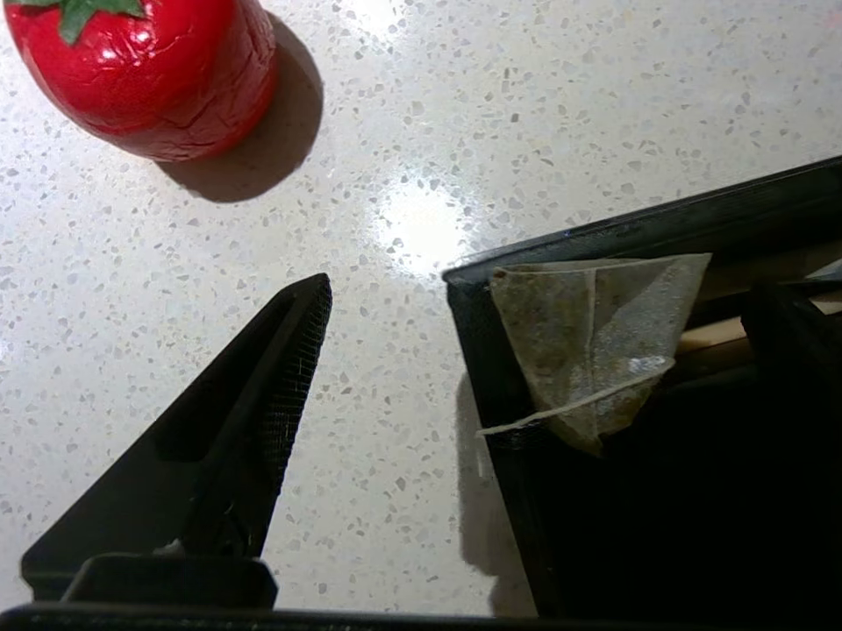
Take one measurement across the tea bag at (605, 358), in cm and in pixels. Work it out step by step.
Real size ≈ 3.6 cm
Endpoints: (600, 259), (609, 433)
Apparent size = √((609 - 600)² + (433 - 259)²) = 174 px
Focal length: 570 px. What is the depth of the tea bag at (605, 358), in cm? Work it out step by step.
Distance = focal length × real size / apparent size = 570 × 3.6 / 174 = 11.8 cm
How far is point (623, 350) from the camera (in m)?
0.113
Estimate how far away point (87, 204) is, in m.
0.228
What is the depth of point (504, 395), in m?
0.123
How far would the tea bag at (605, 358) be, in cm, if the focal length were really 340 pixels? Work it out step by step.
Distance = focal length × real size / apparent size = 340 × 3.6 / 174 = 7.0 cm
